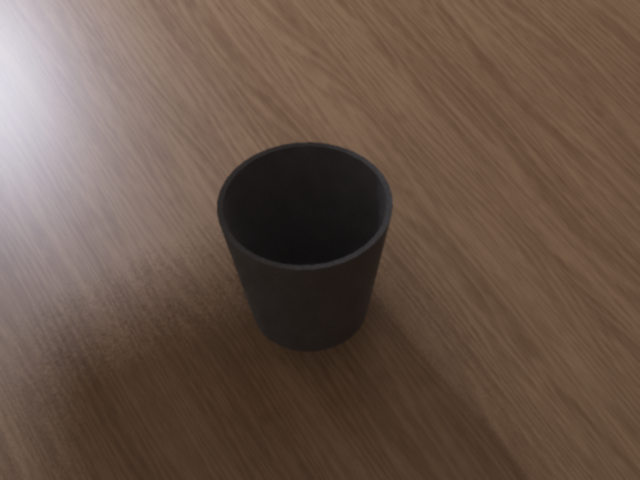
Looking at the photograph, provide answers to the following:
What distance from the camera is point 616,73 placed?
100.0 centimetres

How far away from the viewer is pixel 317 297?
0.81 m

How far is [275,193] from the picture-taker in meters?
0.86

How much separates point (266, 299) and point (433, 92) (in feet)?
0.77

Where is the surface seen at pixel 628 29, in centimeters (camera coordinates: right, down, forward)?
(20.0, -13.7, 102.9)

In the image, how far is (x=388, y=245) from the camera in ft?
2.98

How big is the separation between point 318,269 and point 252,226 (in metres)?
0.08

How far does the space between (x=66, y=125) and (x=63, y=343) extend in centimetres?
17.4

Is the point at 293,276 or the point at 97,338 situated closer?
the point at 293,276

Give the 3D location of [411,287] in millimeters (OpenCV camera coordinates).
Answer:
(51, 27, 886)

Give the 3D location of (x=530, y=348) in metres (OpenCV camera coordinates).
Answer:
(0.114, 0.059, 0.854)

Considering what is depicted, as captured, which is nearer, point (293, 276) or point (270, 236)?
point (293, 276)

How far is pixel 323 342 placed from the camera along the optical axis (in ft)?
2.79

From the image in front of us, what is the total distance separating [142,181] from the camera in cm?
94.8

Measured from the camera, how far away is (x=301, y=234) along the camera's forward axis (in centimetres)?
88.2

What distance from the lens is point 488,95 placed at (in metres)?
0.99

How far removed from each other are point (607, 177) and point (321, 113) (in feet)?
0.59

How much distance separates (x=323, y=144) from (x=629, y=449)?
225 mm

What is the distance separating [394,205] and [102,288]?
0.580 ft

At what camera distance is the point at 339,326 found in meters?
0.84
